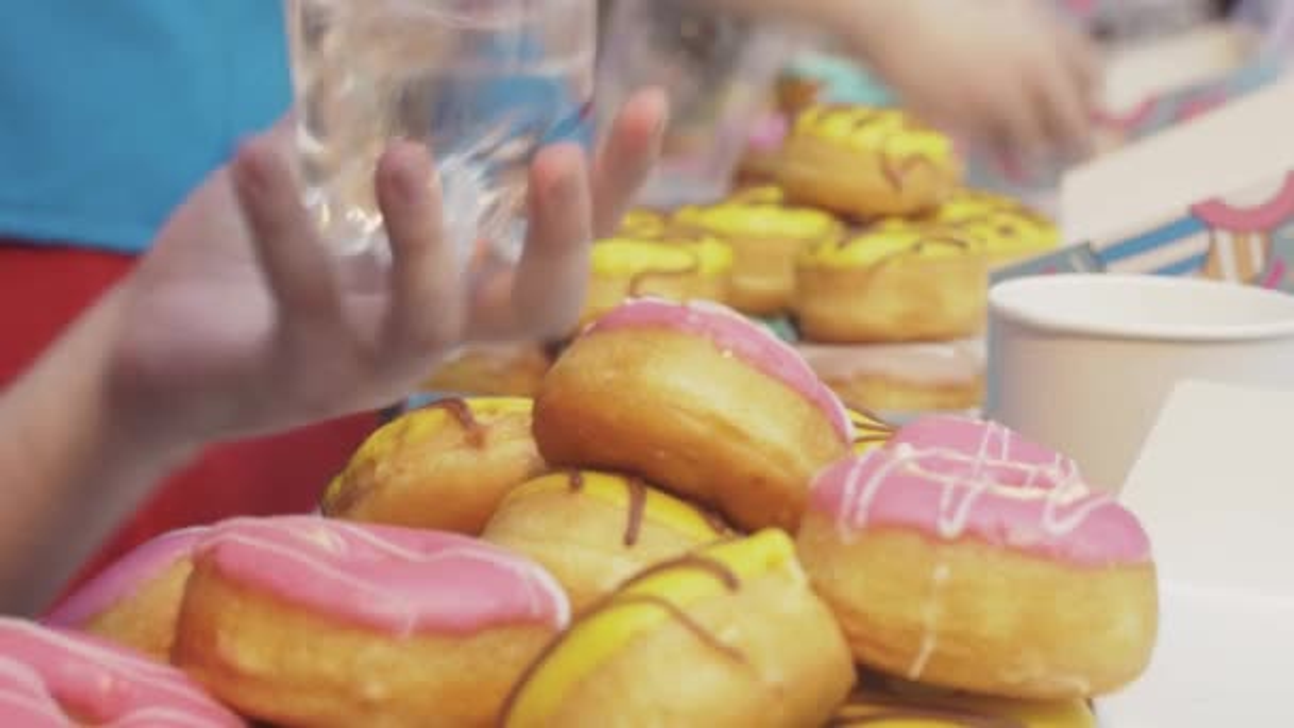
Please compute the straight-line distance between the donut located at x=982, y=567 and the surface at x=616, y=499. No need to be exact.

9 centimetres

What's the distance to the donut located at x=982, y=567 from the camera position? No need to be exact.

55 centimetres

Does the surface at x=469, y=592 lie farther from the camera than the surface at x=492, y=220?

no

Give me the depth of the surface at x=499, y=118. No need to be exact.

61 centimetres

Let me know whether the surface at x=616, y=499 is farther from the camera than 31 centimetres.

yes

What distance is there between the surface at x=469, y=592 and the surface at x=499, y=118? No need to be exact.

13 centimetres

